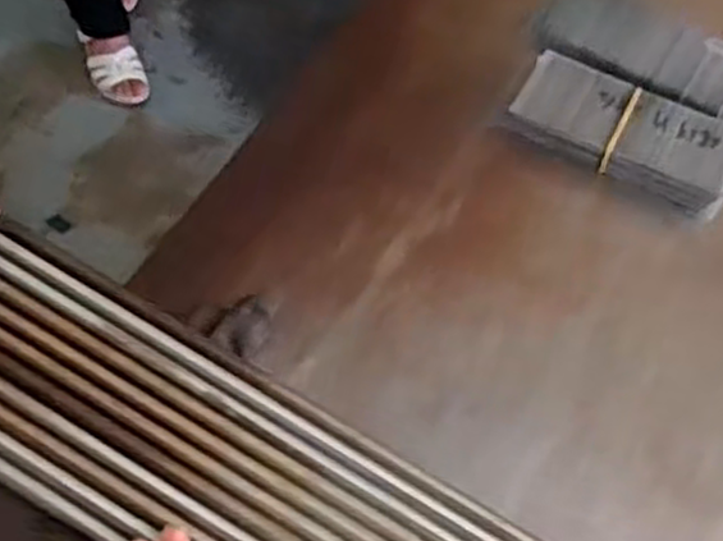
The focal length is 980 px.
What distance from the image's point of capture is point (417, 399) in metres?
0.616

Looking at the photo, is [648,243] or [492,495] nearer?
[492,495]

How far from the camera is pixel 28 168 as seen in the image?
1640 millimetres

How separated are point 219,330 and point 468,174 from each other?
8.79 inches

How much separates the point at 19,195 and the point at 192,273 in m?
1.049

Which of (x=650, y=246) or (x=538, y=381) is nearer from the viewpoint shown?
(x=538, y=381)

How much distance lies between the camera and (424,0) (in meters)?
0.855

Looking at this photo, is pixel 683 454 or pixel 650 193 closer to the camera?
pixel 683 454

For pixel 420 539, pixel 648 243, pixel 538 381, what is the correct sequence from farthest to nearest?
pixel 648 243
pixel 538 381
pixel 420 539

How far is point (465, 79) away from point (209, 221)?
0.243 metres

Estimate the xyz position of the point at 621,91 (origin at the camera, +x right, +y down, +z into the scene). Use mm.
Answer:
(194, -134, 735)

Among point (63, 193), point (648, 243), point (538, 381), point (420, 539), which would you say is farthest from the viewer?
point (63, 193)

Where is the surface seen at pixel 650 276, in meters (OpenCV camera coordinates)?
(0.201, 0.004, 0.686)

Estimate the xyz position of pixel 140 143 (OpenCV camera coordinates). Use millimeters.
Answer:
(-393, -225, 1728)

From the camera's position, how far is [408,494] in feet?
1.889

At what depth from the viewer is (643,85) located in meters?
0.752

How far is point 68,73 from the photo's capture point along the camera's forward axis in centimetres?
175.6

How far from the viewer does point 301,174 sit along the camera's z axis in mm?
710

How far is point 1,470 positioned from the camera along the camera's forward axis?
56.4 centimetres

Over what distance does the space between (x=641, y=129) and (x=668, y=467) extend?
0.251 m

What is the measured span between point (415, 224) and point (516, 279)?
81 mm

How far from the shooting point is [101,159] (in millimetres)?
1692

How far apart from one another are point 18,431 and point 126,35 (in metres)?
1.323
